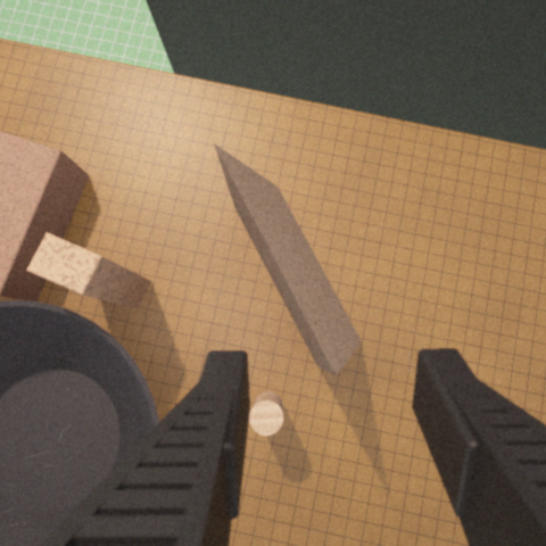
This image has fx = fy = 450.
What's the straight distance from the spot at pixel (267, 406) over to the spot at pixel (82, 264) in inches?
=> 5.1
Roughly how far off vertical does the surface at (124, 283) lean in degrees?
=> 0
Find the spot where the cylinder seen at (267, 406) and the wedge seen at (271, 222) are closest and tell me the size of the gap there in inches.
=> 1.4
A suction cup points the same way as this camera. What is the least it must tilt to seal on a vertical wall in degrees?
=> 81
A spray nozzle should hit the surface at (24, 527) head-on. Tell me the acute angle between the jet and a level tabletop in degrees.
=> 41
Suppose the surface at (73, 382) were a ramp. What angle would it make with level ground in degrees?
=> 0
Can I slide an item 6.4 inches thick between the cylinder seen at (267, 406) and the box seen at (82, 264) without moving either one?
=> No.
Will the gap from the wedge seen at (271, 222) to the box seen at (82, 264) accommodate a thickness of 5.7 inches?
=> No.
